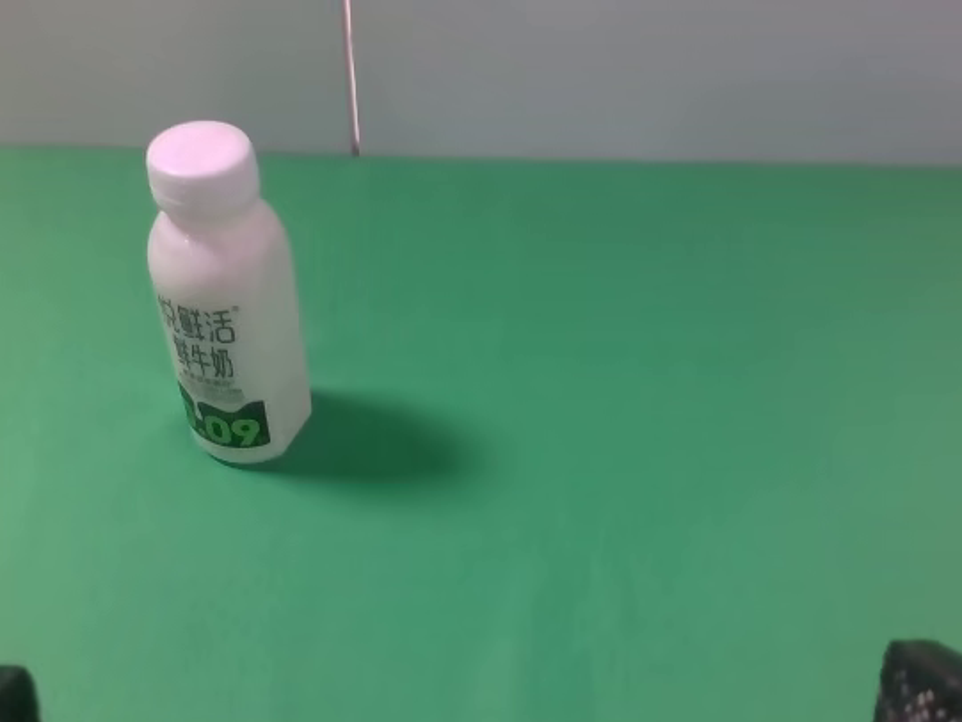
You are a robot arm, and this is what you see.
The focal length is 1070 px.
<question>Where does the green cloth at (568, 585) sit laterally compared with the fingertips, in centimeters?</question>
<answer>right by 6.4</answer>
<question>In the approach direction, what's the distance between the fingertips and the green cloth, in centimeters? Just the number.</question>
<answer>29.1</answer>
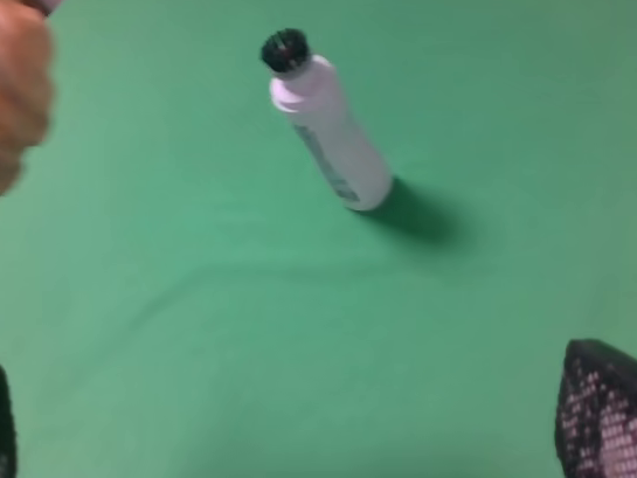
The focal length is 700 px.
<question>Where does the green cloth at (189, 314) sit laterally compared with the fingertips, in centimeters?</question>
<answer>left by 5.8</answer>
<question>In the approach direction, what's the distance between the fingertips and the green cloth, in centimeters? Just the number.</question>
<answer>35.7</answer>
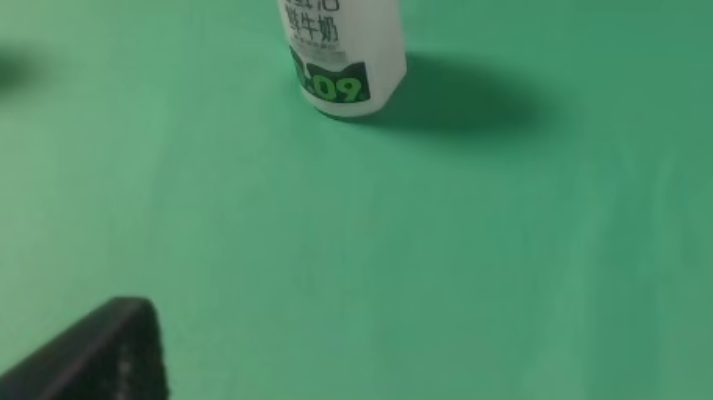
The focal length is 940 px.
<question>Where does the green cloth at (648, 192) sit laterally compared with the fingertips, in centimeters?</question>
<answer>right by 7.6</answer>
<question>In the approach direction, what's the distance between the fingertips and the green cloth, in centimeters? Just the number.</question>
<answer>30.8</answer>
